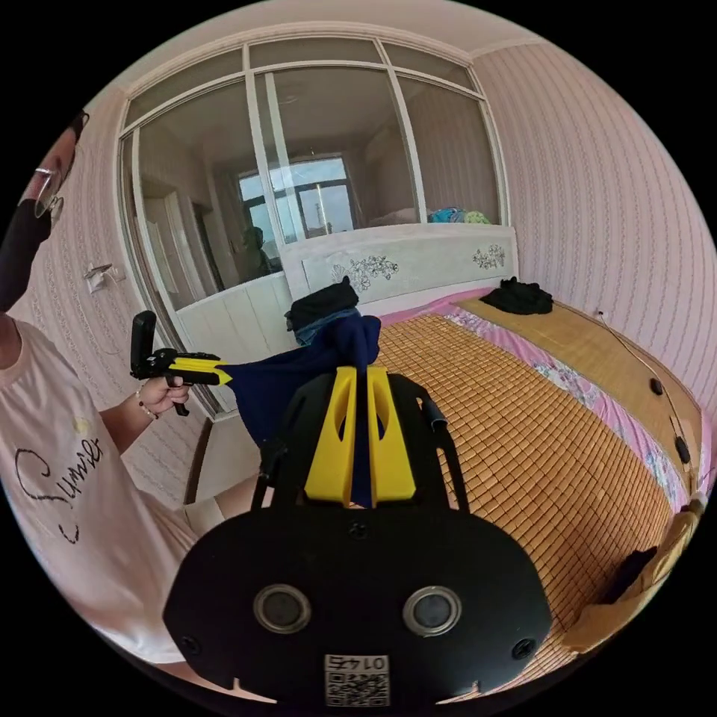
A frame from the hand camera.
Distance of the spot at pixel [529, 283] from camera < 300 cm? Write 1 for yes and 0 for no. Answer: 1
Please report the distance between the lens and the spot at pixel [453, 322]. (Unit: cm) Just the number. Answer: 102.4
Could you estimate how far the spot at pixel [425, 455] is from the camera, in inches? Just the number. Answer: 2.7
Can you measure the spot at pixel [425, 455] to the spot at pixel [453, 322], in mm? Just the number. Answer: 1098
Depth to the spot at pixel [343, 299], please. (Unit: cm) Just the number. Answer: 76.7
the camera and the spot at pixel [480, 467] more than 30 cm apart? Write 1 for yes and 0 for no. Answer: 1
